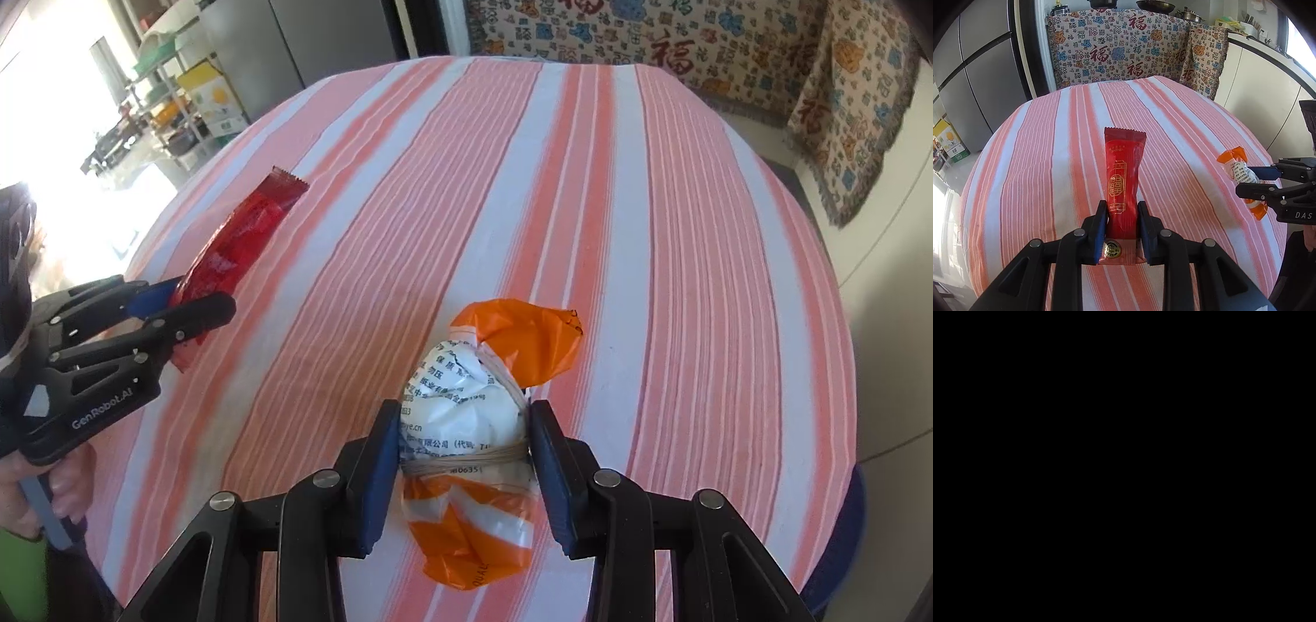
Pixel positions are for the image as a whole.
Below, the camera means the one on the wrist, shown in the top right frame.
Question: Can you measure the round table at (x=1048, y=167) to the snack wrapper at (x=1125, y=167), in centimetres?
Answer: 13 centimetres

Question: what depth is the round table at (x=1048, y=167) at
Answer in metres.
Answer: 0.19 metres

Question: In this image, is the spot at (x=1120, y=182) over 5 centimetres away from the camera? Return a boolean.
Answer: True

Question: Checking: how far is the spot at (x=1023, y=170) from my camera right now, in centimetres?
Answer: 19 centimetres

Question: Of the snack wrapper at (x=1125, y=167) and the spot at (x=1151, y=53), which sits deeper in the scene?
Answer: The spot at (x=1151, y=53)

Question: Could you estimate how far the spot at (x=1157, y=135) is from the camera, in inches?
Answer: 9 inches

